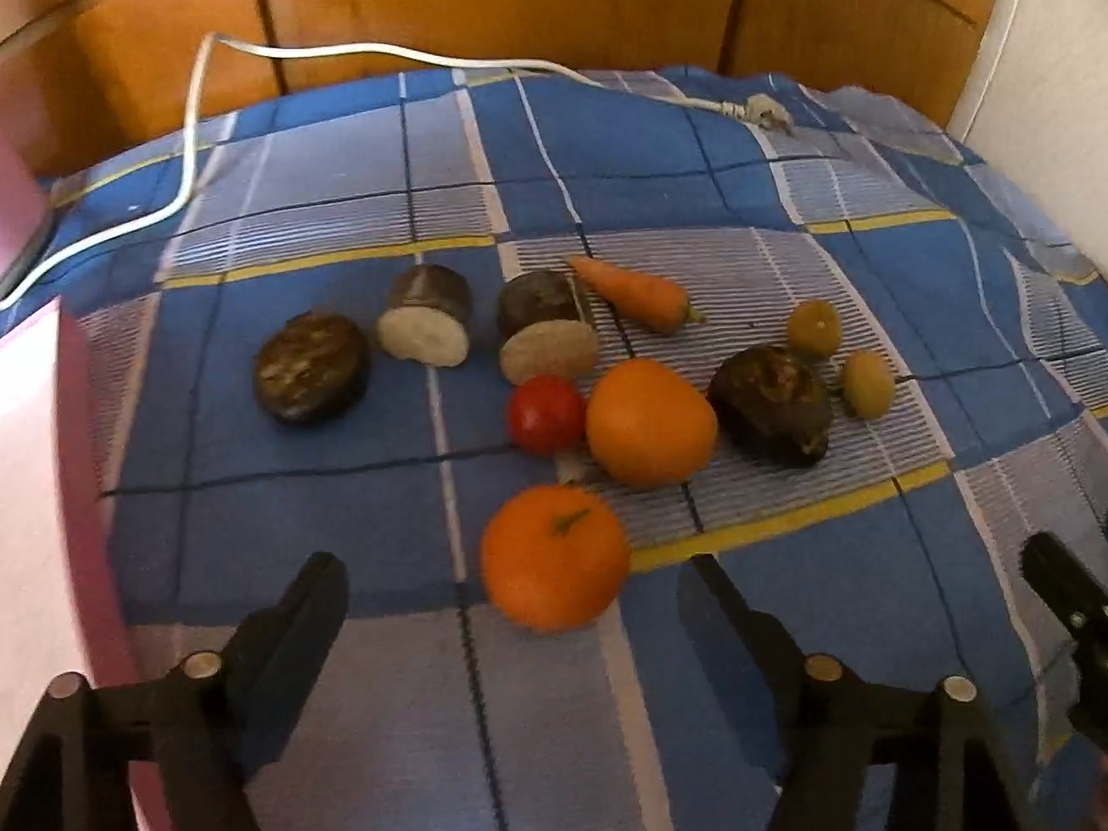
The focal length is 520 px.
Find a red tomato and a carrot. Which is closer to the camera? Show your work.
Red tomato: at (545, 414), depth: about 16.0 cm
Carrot: at (635, 292), depth: about 19.7 cm
Comparison: 16.0 < 19.7
Answer: red tomato
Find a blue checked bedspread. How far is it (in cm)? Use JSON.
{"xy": [811, 633], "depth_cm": 13.5}
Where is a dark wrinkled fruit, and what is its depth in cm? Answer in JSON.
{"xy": [770, 402], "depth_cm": 15.7}
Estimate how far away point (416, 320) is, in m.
0.172
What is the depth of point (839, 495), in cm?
16.2
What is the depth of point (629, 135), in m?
0.269
